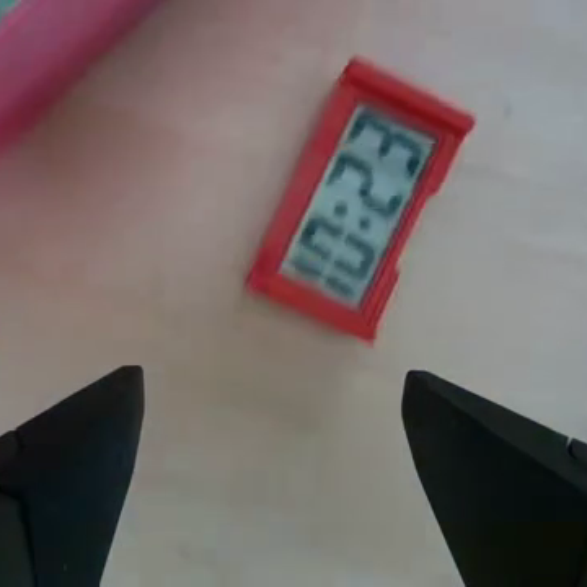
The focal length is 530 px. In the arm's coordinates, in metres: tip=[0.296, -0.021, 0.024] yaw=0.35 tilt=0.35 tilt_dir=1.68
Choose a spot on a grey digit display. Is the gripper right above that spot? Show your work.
Grey digit display: at (377, 162)
Where the gripper would land: (248, 368)
Gap right in the image ≈ 0.034 m
Gap up in the image ≈ 0.055 m
Image right, in the arm's axes = (cos(yaw), sin(yaw)) = (cos(0.35), sin(0.35)) = (0.939, 0.343)
Image up, in the arm's axes = (-sin(yaw), cos(yaw)) = (-0.343, 0.939)
Move = gap right * image right + gap up * image up = 0.034 * (0.939, 0.343) + 0.055 * (-0.343, 0.939) = (0.013, 0.063) m
New position = tip + move = (0.296, -0.021) + (0.013, 0.063) = (0.309, 0.042) m
Length of the move = sqrt(0.013^2 + 0.063^2) = 0.064 m
Lined up (within 0.02 m)? 0.064 >= 0.02, so no
